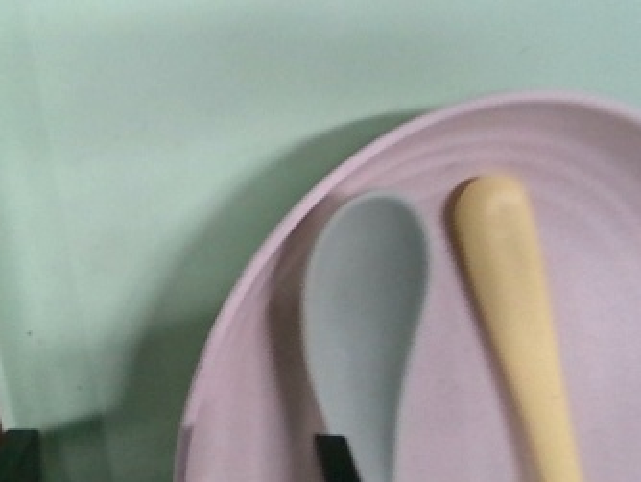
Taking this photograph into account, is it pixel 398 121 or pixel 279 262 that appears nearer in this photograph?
pixel 279 262

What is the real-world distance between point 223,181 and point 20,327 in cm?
6.3

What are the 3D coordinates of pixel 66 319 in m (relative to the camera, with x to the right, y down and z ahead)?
(-0.064, 0.020, 0.180)

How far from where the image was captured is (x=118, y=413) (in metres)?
0.190

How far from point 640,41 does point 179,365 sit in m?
0.177

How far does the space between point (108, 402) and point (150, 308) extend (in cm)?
2.7

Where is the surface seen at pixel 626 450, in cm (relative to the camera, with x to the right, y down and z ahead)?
(9.6, 6.6, 25.2)

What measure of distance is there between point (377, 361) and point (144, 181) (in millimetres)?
76

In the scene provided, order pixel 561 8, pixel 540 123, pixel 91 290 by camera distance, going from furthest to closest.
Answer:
pixel 561 8 → pixel 540 123 → pixel 91 290

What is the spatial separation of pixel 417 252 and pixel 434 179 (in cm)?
2.2

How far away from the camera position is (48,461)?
0.603ft

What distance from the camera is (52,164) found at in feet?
0.569

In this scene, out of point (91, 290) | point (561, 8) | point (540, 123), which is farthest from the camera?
point (561, 8)

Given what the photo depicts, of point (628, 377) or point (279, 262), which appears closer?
point (279, 262)

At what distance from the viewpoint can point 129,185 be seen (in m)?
0.183

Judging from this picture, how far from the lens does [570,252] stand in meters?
0.234

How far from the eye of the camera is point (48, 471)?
0.604ft

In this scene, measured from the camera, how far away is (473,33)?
222 mm

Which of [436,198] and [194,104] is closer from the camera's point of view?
[194,104]

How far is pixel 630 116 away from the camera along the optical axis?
20.9cm

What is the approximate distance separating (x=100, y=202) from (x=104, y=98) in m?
0.026

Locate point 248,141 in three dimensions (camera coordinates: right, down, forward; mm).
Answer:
(-19, -26, 196)

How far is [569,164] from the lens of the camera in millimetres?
220
